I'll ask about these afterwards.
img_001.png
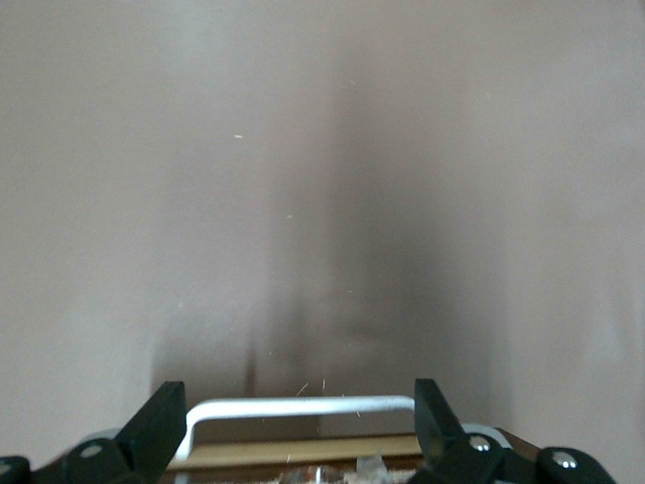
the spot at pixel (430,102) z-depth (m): 0.465
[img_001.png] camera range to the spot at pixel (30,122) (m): 0.394
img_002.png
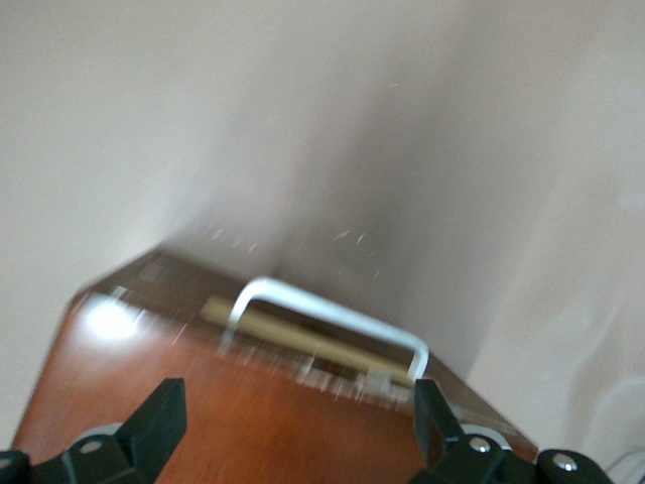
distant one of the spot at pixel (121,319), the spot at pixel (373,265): spot at pixel (373,265)
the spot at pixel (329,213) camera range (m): 0.453
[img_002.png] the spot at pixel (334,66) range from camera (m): 0.433
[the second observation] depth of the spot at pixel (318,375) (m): 0.257
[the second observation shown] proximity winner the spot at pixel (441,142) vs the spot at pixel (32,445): spot at pixel (32,445)
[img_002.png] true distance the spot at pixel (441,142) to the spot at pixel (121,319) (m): 0.392
